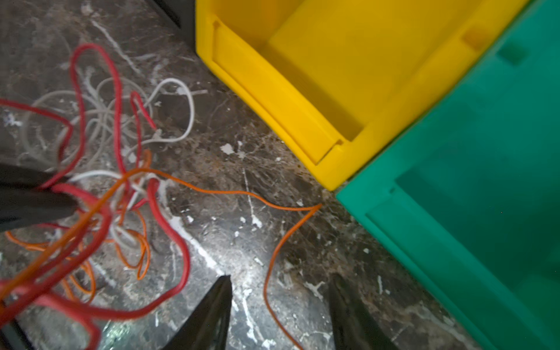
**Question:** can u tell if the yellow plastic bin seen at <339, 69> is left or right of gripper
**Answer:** right

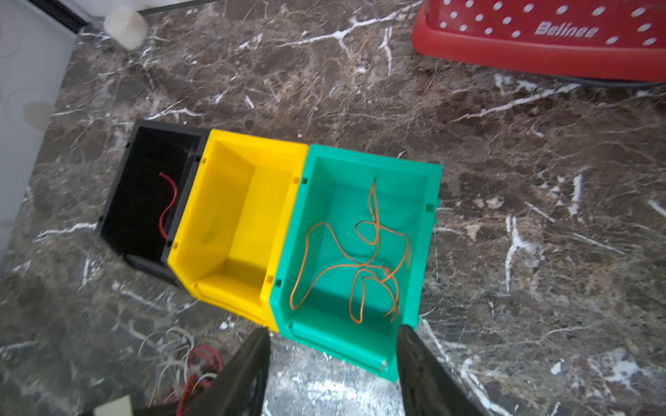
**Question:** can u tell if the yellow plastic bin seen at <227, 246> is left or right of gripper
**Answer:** left

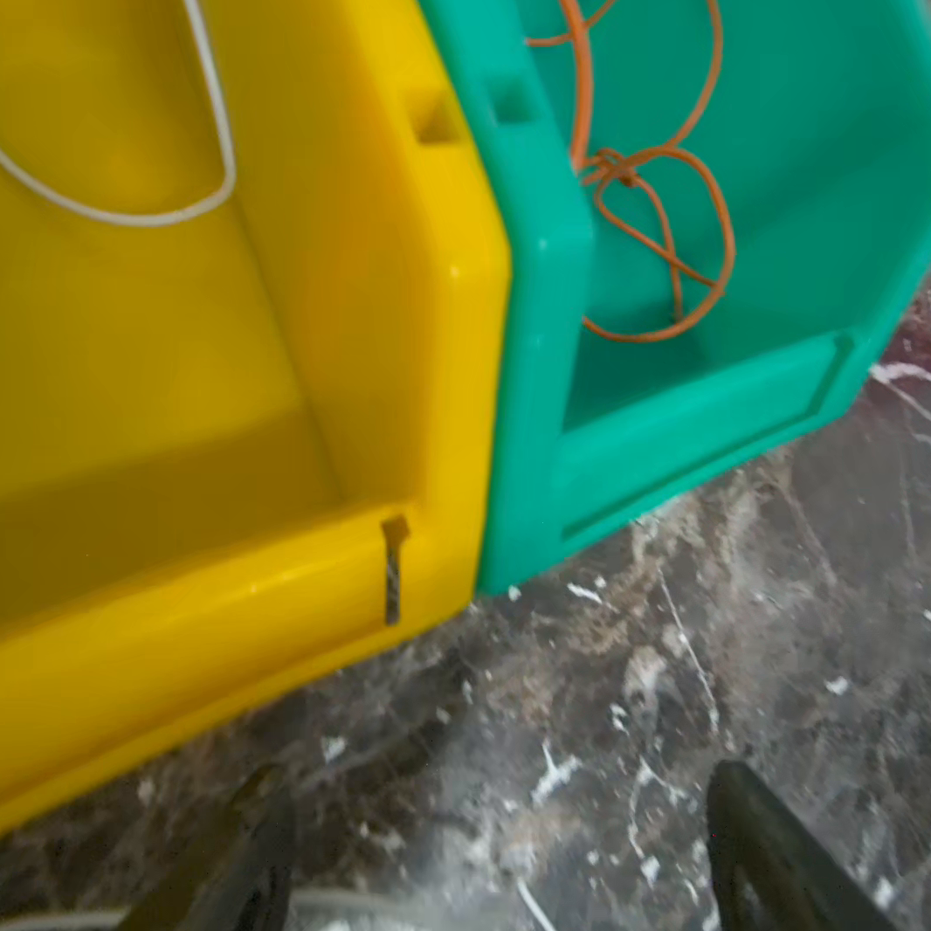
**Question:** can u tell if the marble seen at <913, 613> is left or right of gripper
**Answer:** right

